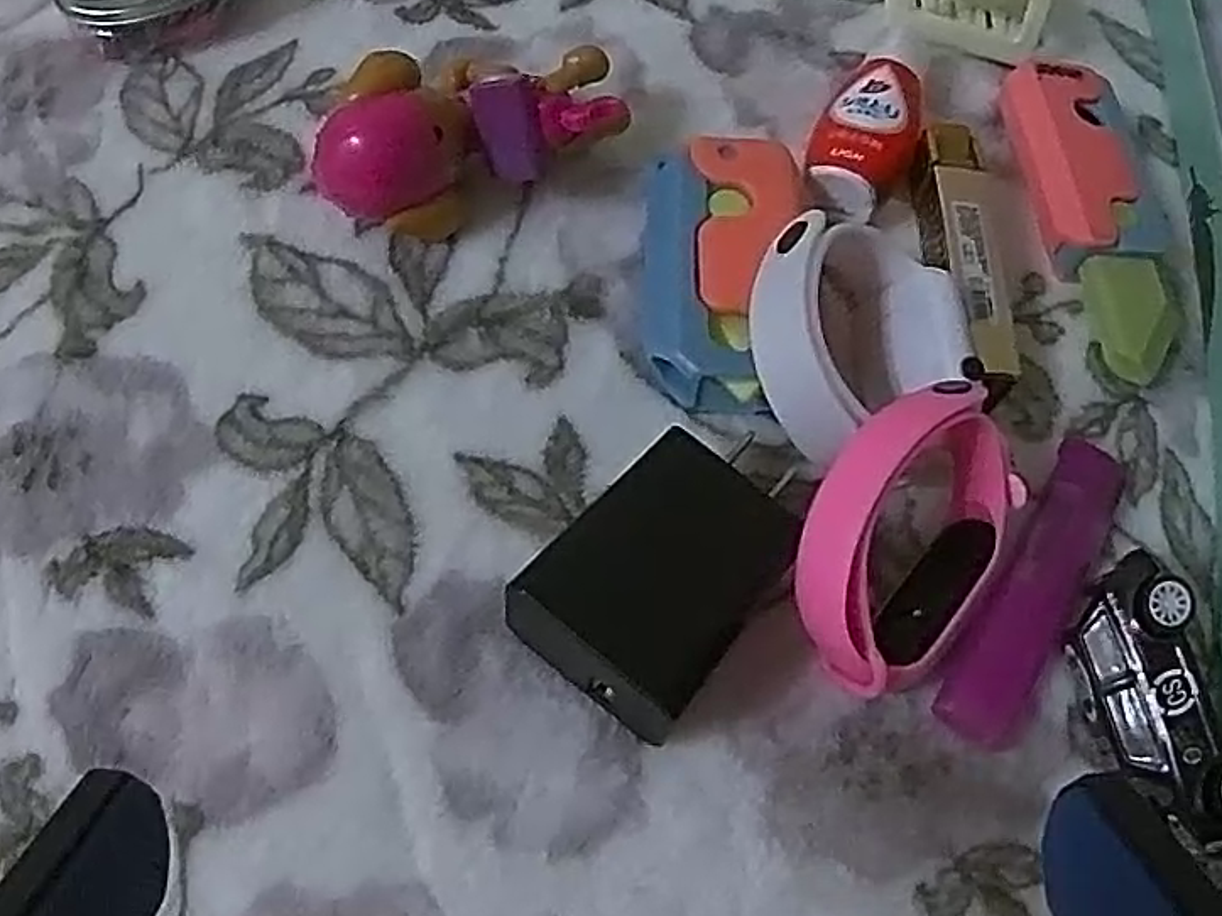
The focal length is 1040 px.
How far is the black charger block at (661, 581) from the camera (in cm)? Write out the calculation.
Real size ≈ 3.9 cm
Endpoints: (578, 515), (734, 640)
Apparent size = √((734 - 578)² + (640 - 515)²) = 200 px
Depth = focal length × real size / apparent size = 1040 × 3.9 / 200 = 20.3 cm
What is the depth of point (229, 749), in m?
0.211
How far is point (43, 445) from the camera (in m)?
0.237
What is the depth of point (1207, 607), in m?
0.235
